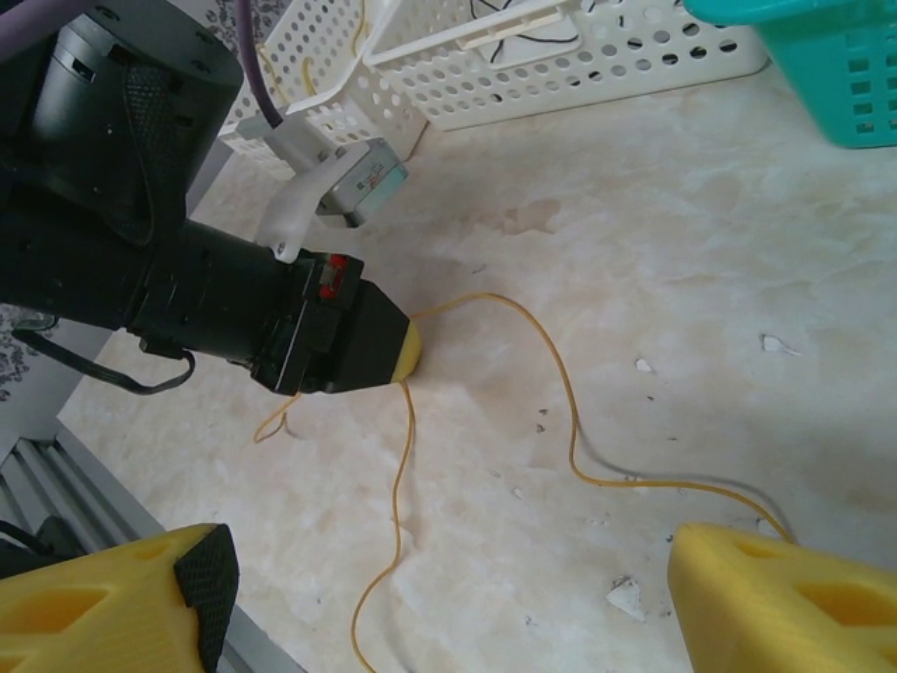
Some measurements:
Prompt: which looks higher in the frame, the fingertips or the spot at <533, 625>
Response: the fingertips

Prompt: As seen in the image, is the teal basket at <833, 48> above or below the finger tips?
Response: above

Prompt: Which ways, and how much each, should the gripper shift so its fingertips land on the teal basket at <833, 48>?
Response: right by 131 mm / up by 82 mm / forward by 141 mm

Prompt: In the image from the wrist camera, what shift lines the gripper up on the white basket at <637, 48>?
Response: right by 103 mm / up by 87 mm

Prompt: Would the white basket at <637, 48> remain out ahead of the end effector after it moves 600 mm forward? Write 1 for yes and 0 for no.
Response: 0

